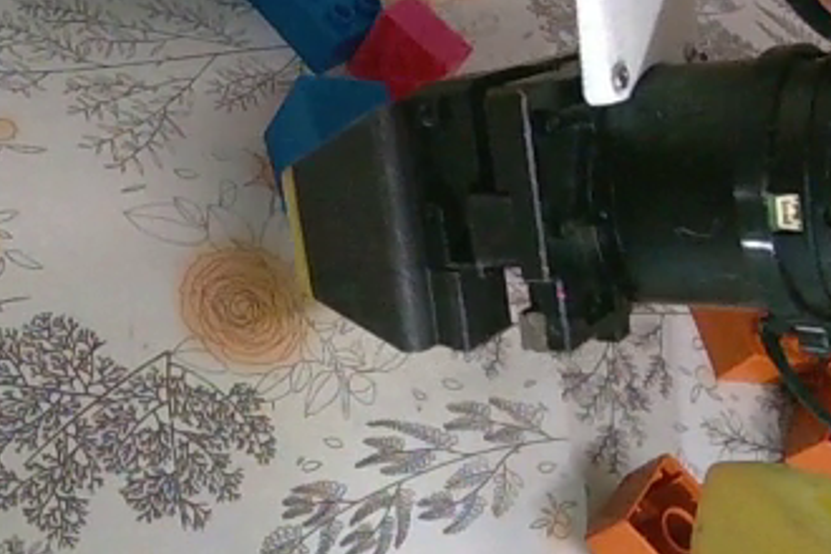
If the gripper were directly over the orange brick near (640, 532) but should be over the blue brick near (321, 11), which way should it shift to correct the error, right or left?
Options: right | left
left
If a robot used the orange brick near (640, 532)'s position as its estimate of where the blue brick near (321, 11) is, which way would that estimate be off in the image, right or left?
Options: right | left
right
